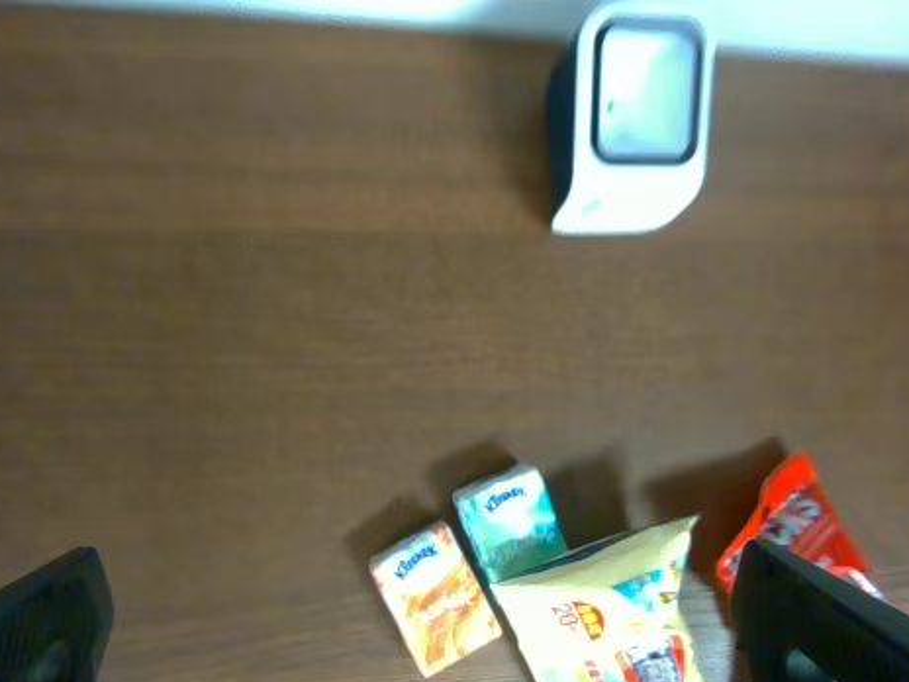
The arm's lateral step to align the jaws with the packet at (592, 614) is 9.7 centimeters right.
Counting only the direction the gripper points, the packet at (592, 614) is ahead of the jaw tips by 19.5 centimeters.
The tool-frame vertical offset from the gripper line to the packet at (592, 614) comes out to 22.7 centimeters down.
